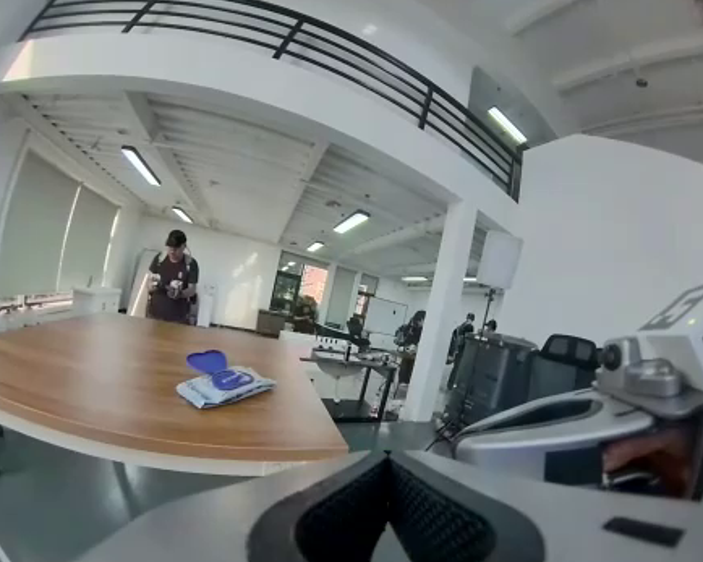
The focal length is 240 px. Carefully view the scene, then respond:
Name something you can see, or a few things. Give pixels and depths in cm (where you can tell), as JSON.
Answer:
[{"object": "wet wipes pack", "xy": [225, 384], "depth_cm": 47.7}, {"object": "wooden tabletop", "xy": [73, 384]}]

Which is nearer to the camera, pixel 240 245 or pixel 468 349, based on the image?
pixel 468 349

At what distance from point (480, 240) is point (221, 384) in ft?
13.16

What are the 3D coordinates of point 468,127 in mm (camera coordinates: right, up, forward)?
(1330, 1910, 2593)

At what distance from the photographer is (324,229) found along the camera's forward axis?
513.2 centimetres

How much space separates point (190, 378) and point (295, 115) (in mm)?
1982

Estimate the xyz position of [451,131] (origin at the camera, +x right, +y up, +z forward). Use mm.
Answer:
(1074, 1753, 2540)

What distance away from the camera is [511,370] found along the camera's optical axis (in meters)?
1.60

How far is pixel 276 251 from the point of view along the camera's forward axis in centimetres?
627.8

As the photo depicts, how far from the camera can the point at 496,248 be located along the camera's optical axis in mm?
1605

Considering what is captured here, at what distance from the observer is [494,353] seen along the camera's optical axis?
1.71m

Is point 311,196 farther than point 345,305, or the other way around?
point 345,305

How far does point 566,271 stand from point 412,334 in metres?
2.70

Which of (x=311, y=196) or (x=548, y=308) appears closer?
(x=548, y=308)

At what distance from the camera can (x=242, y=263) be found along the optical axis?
6134 millimetres

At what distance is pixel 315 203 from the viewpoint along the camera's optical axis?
4.06 meters

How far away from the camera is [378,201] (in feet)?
11.59

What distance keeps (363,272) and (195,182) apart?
368.8 cm
